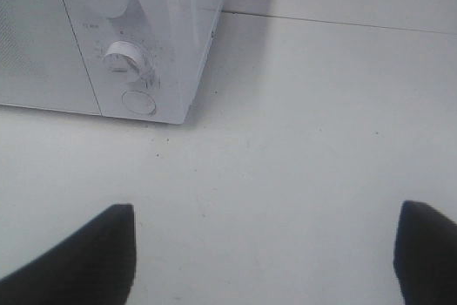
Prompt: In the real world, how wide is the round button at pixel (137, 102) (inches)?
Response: around 1.4 in

